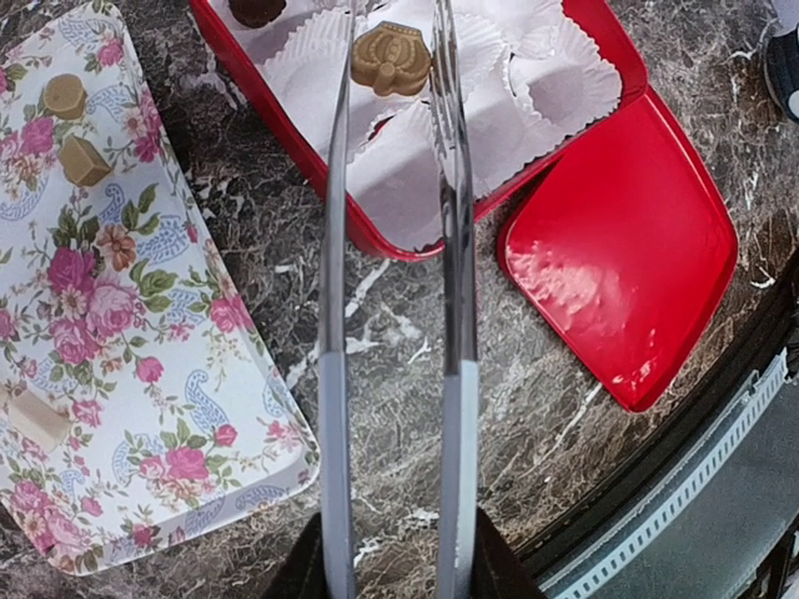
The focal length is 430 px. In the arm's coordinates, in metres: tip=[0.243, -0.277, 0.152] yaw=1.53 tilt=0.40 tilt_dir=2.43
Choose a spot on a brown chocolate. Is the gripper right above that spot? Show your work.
Brown chocolate: at (392, 61)
Where the gripper would land: (331, 377)
Error right in the image: about 0.010 m
Error up in the image: about 0.123 m
Image right, in the arm's axes = (cos(yaw), sin(yaw)) = (cos(1.53), sin(1.53)) = (0.041, 0.999)
Image up, in the arm's axes = (-sin(yaw), cos(yaw)) = (-0.999, 0.041)
Move = error right * image right + error up * image up = 0.010 * (0.041, 0.999) + 0.123 * (-0.999, 0.041) = (-0.122, 0.015) m
Target = tip + move = (0.243, -0.277) + (-0.122, 0.015) = (0.121, -0.262) m
Length of the move = sqrt((-0.122)^2 + 0.015^2) = 0.123 m
Lined up (within 0.02 m)? 0.123 >= 0.02, so no
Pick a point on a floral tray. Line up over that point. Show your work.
Floral tray: at (129, 330)
Where the gripper would land: (331, 377)
Error right in the image: about -0.106 m
Error up in the image: about 0.030 m
Image right, in the arm's axes = (cos(yaw), sin(yaw)) = (cos(1.53), sin(1.53)) = (0.041, 0.999)
Image up, in the arm's axes = (-sin(yaw), cos(yaw)) = (-0.999, 0.041)
Move = error right * image right + error up * image up = -0.106 * (0.041, 0.999) + 0.030 * (-0.999, 0.041) = (-0.034, -0.105) m
Target = tip + move = (0.243, -0.277) + (-0.034, -0.105) = (0.209, -0.382) m
Length of the move = sqrt((-0.034)^2 + (-0.105)^2) = 0.110 m
Lined up already (within 0.02 m)? 0.110 >= 0.02, so no
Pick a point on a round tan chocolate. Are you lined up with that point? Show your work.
Round tan chocolate: at (65, 94)
Where the gripper would land: (331, 377)
Error right in the image: about -0.138 m
Error up in the image: about 0.152 m
Image right, in the arm's axes = (cos(yaw), sin(yaw)) = (cos(1.53), sin(1.53)) = (0.041, 0.999)
Image up, in the arm's axes = (-sin(yaw), cos(yaw)) = (-0.999, 0.041)
Move = error right * image right + error up * image up = -0.138 * (0.041, 0.999) + 0.152 * (-0.999, 0.041) = (-0.158, -0.132) m
Target = tip + move = (0.243, -0.277) + (-0.158, -0.132) = (0.085, -0.409) m
Length of the move = sqrt((-0.158)^2 + (-0.132)^2) = 0.206 m
Lined up (within 0.02 m)? 0.206 >= 0.02, so no
